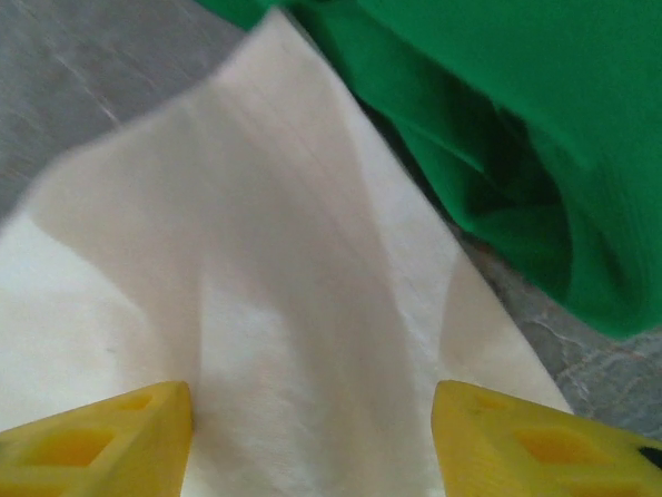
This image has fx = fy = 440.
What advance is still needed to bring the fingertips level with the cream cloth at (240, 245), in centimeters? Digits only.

2.4

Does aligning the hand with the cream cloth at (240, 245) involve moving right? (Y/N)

N

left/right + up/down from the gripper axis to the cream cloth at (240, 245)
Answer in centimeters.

left by 1.7, up by 2.5

